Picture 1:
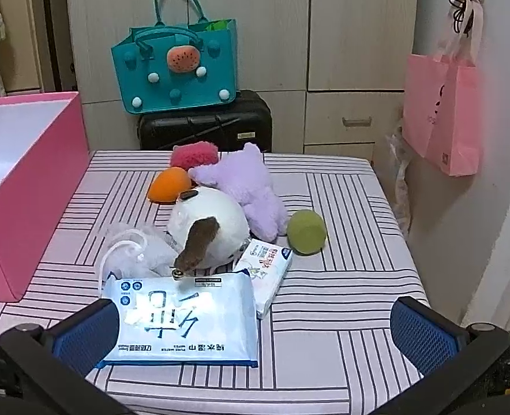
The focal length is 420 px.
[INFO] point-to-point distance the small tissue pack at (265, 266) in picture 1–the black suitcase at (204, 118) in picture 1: 30 inches
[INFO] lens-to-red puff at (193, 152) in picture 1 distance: 20 inches
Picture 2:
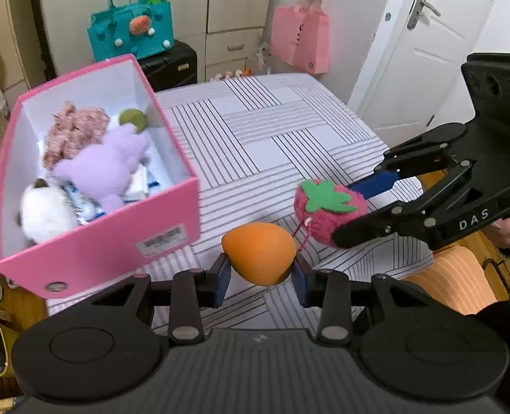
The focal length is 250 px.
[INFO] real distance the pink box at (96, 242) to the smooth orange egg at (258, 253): 5 inches
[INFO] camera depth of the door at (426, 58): 33 inches
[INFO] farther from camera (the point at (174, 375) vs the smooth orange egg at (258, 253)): the smooth orange egg at (258, 253)
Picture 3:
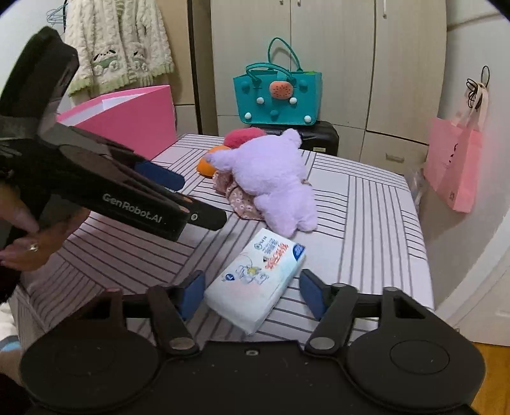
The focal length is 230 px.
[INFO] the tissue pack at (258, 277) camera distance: 6 inches
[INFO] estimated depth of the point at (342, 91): 33 inches
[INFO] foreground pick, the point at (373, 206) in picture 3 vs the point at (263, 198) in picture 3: the point at (263, 198) in picture 3
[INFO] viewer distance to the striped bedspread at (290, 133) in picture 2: 16 inches
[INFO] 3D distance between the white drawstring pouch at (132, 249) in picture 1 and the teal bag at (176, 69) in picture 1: 29 inches
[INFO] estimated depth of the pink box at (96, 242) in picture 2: 7 inches
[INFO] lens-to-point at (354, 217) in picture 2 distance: 7 inches
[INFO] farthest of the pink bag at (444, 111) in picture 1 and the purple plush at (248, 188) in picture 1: the pink bag
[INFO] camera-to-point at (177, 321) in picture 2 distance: 3 inches
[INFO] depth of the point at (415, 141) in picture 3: 34 inches
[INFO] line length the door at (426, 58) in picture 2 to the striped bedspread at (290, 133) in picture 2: 41 inches
